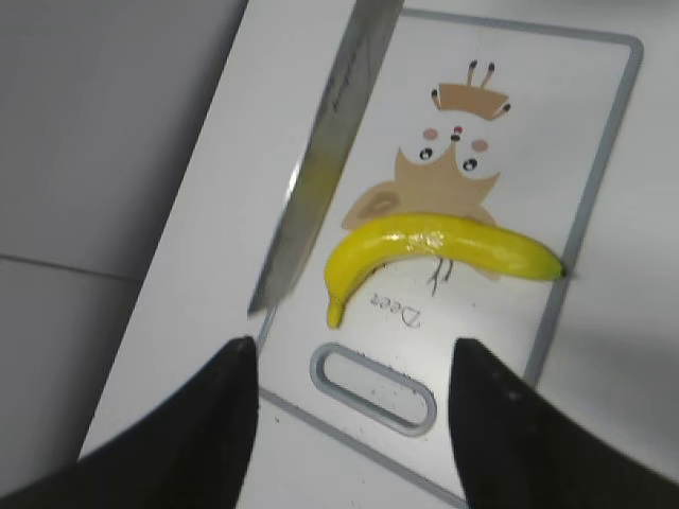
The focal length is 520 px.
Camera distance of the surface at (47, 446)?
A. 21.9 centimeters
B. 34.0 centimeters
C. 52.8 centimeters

C. 52.8 centimeters

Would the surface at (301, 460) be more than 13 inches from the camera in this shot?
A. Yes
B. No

A. Yes

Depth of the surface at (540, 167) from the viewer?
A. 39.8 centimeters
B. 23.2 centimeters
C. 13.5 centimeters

A. 39.8 centimeters

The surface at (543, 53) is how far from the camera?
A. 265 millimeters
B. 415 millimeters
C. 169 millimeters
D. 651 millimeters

B. 415 millimeters

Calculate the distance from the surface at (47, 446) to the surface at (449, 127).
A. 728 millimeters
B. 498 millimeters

B. 498 millimeters

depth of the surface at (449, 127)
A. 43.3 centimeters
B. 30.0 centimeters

A. 43.3 centimeters

